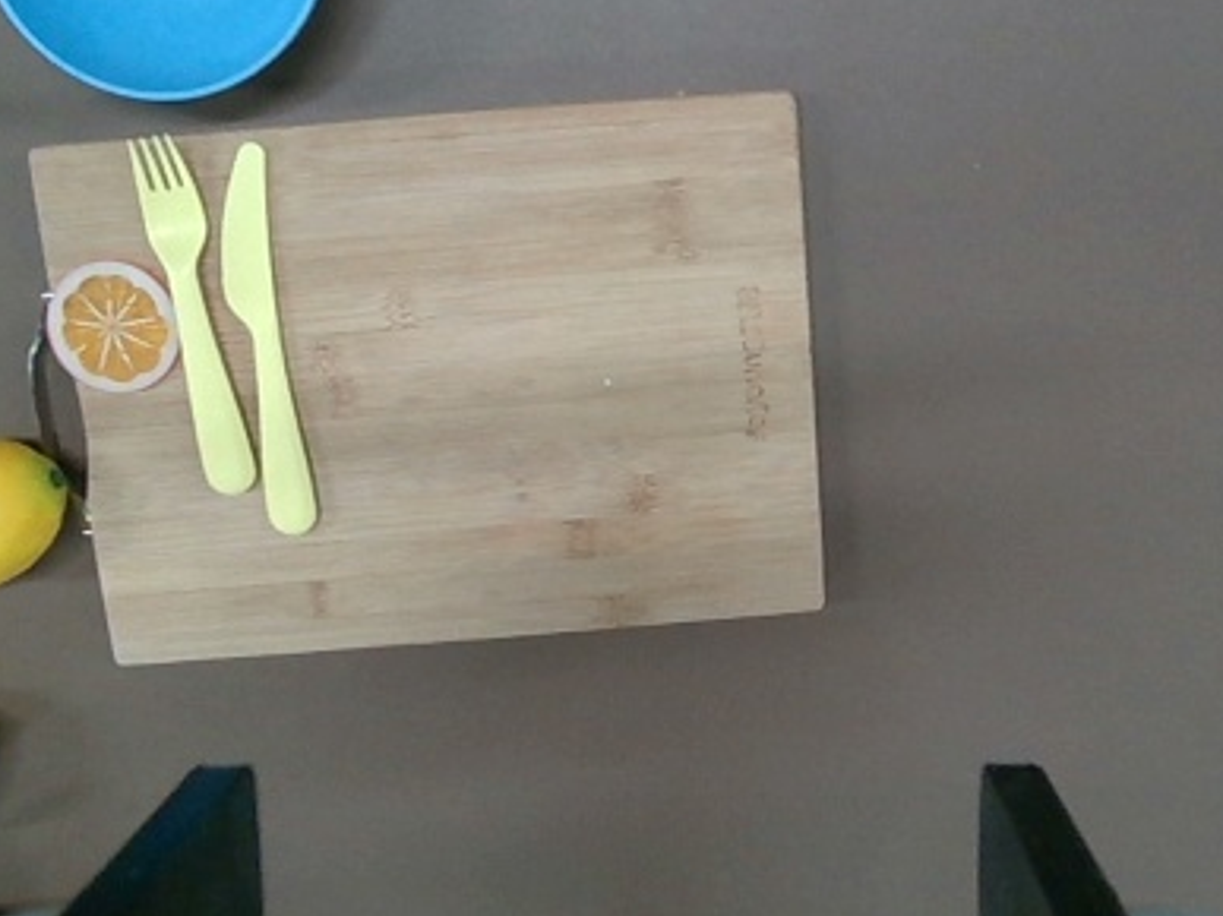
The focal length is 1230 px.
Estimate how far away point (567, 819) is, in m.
0.593
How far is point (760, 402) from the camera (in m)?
0.548
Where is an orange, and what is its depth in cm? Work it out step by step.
Pixel: (109, 323)
Endpoints: (48, 328), (175, 328)
Size in pixels = 175 - 48 = 127 px
Actual size ≈ 5.5 cm
Depth = focal length × actual size / size in pixels = 1230 × 5.5 / 127 = 53.3 cm
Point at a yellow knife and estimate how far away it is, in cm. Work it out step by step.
Pixel: (241, 238)
Endpoints: (234, 158), (290, 532)
Size in pixels = √((290 - 234)² + (532 - 158)²) = 378 px
Actual size ≈ 16.6 cm
Depth = focal length × actual size / size in pixels = 1230 × 16.6 / 378 = 54.0 cm
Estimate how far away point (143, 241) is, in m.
0.524
